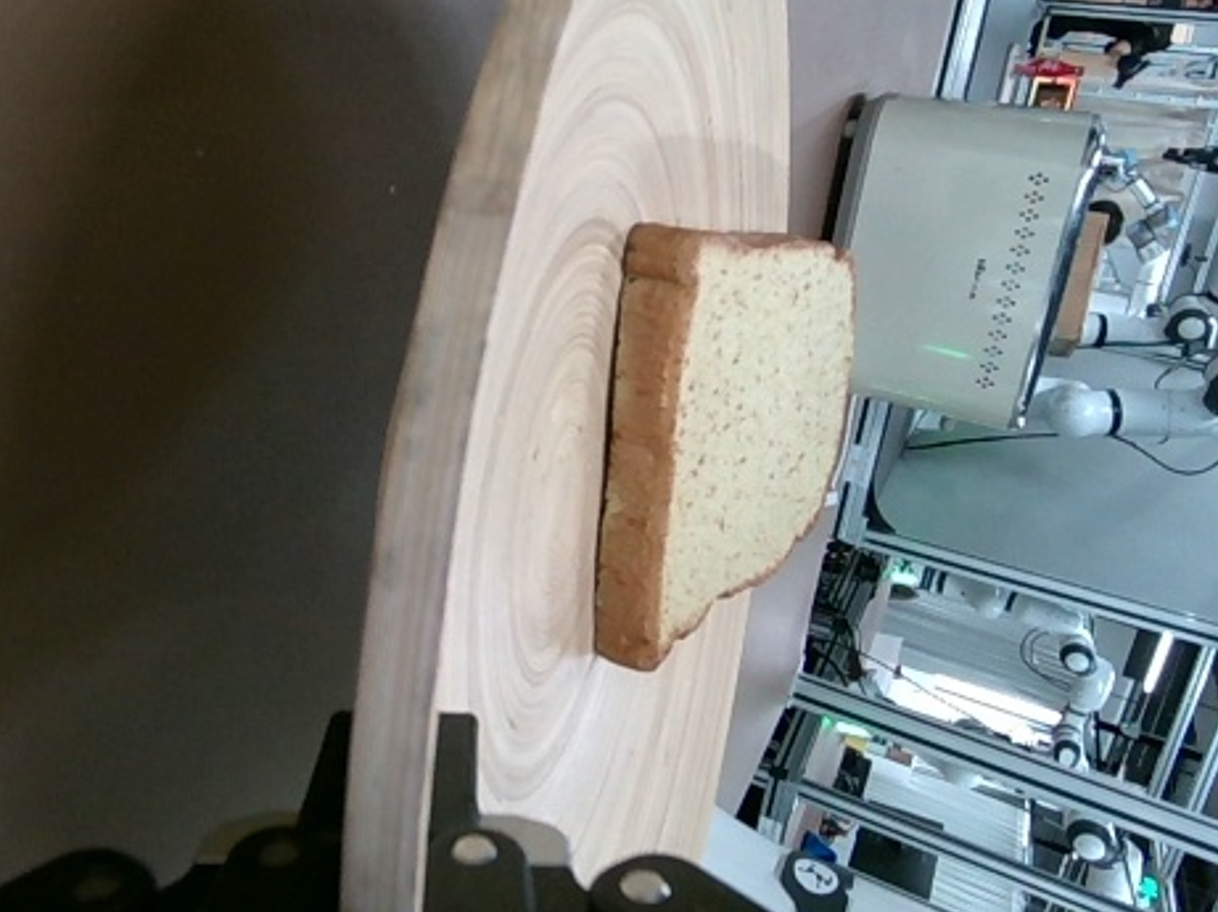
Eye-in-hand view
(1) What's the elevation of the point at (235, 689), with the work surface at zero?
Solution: 0.0in
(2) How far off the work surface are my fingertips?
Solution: 3.0in
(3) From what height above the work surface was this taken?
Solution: 5.7in
